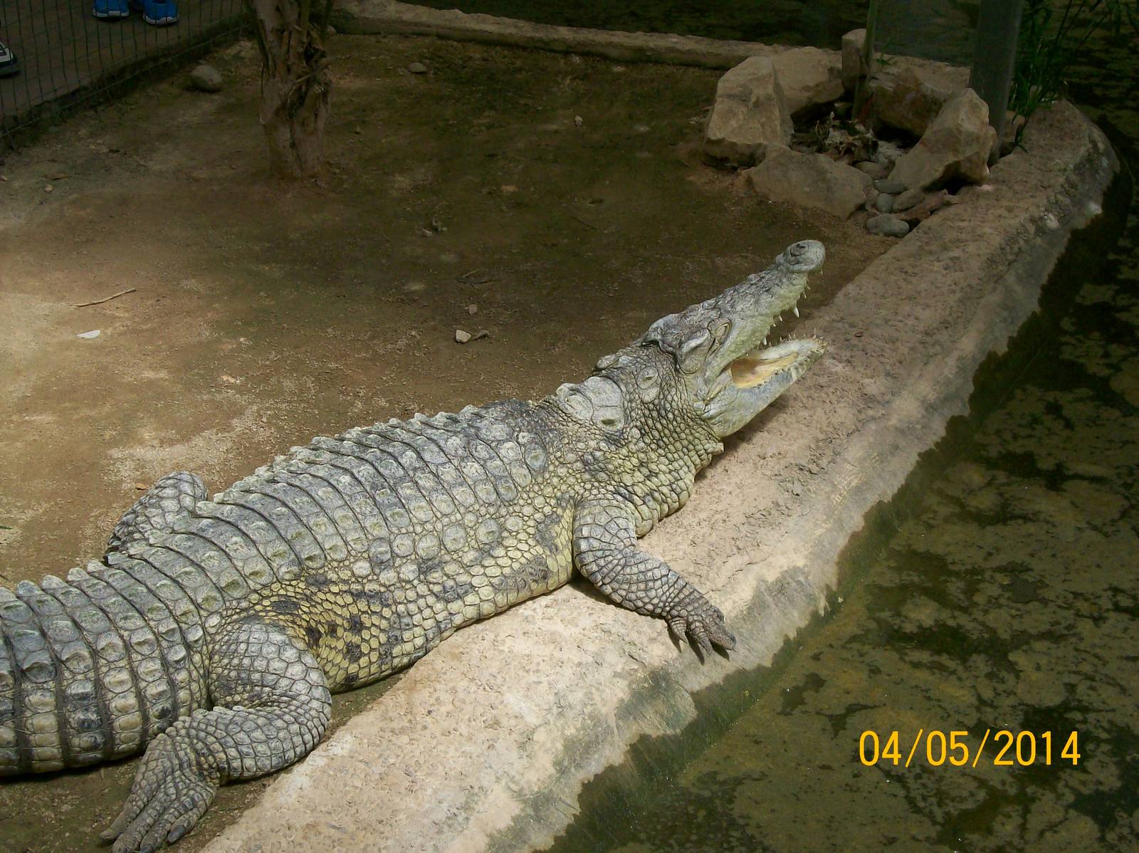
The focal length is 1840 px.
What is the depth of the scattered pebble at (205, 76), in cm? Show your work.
Edges: (188, 78), (222, 78)
Actual size ≈ 9.4 cm
Size in the image = 222 - 188 = 34 px
Distance = focal length · actual size / size in the image = 1840 · 9.4 / 34 = 508.7 cm
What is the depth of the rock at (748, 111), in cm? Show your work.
Edges: (748, 57), (748, 166)
Actual size ≈ 26.8 cm
Size in the image = 166 - 57 = 109 px
Distance = focal length · actual size / size in the image = 1840 · 26.8 / 109 = 452.4 cm
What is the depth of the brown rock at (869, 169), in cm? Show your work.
Edges: (860, 161), (884, 178)
Actual size ≈ 6.9 cm
Size in the image = √((884 - 860)² + (178 - 161)²) = 29 px
Distance = focal length · actual size / size in the image = 1840 · 6.9 / 29 = 437.8 cm
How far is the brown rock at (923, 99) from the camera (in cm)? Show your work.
Edges: (869, 84), (968, 84)
Actual size ≈ 24.9 cm
Size in the image = 968 - 869 = 99 px
Distance = focal length · actual size / size in the image = 1840 · 24.9 / 99 = 462.8 cm
